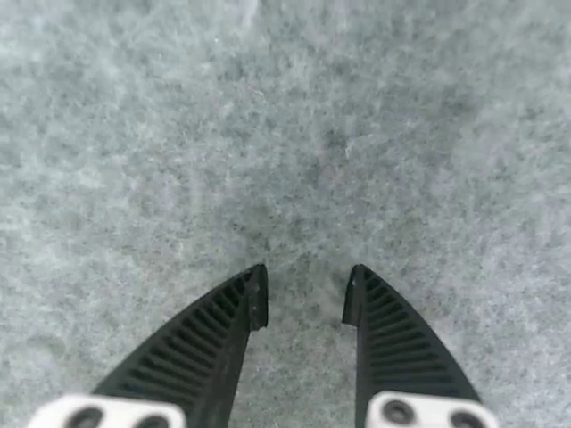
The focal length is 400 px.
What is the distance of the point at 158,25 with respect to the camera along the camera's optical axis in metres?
0.112

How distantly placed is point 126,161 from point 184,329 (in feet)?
0.178

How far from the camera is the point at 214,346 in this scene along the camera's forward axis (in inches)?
3.63

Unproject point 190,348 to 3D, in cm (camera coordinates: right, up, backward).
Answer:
(-2.3, -3.0, -9.0)

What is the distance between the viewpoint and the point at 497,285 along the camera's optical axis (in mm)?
133

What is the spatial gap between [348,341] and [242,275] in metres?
0.044

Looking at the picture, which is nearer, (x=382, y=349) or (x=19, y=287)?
(x=382, y=349)

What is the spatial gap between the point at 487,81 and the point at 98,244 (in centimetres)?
12.7

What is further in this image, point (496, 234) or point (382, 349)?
point (496, 234)

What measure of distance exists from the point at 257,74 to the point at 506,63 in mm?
74

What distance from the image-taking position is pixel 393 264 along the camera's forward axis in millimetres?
129

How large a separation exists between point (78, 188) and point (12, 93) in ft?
0.104

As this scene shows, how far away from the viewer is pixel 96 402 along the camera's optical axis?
7.1 cm

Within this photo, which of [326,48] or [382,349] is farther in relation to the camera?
[326,48]

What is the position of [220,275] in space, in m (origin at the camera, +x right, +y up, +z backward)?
(-0.023, -0.019, -0.126)

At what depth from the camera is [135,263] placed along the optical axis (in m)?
0.124

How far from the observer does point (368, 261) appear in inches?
5.06

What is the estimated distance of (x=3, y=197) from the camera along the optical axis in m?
0.119

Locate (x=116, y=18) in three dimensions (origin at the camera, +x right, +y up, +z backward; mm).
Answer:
(-49, 54, -112)

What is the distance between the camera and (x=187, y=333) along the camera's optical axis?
94mm

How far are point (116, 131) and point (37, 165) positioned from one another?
0.083ft
